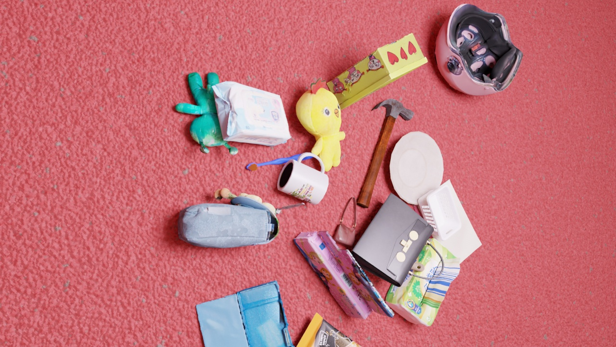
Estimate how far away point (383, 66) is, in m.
0.98
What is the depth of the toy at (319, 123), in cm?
101.7
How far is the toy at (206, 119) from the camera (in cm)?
91.3
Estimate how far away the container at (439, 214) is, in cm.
113.9
